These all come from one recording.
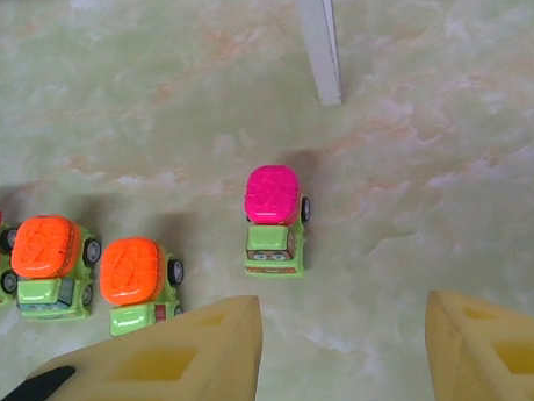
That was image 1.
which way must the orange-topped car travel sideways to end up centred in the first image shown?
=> right
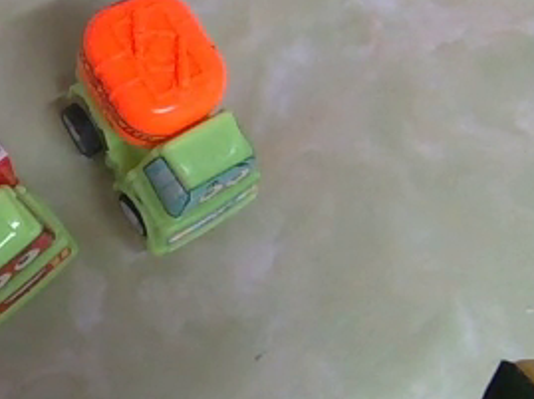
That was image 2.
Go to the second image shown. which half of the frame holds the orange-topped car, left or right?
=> left
